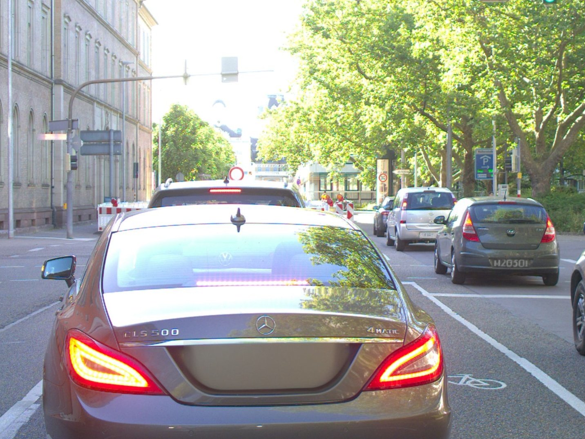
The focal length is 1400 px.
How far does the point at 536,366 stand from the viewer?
12391 mm

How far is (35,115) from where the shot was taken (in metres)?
50.1

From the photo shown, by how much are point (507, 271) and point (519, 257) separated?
12.0 inches

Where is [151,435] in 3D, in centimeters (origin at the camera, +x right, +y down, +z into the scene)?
(-57, 87, 567)

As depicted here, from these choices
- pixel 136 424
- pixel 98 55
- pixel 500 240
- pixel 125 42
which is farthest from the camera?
pixel 125 42

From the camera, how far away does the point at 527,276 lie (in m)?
23.2

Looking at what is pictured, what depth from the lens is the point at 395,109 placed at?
262 feet

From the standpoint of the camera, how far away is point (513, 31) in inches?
2134

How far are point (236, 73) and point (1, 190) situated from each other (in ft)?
29.7

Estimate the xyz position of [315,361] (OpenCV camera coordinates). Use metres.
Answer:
(0.09, 0.58, 5.74)

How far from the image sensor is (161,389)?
18.8 feet

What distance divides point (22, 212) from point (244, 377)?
42750 mm

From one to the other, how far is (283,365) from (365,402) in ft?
1.22

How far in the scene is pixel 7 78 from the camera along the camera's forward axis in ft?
149

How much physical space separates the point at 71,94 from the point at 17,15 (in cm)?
988

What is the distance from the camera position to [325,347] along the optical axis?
18.9 ft

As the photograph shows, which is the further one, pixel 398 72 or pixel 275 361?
pixel 398 72

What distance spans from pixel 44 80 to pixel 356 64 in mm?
27283

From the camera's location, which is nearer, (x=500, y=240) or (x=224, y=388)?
(x=224, y=388)

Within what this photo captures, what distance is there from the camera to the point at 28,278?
82.1 feet

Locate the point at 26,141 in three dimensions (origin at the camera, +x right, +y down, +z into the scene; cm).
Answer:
(-944, -274, 4970)

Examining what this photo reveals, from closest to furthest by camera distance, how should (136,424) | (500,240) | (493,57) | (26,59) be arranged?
1. (136,424)
2. (500,240)
3. (26,59)
4. (493,57)

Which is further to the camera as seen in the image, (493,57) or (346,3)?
(346,3)
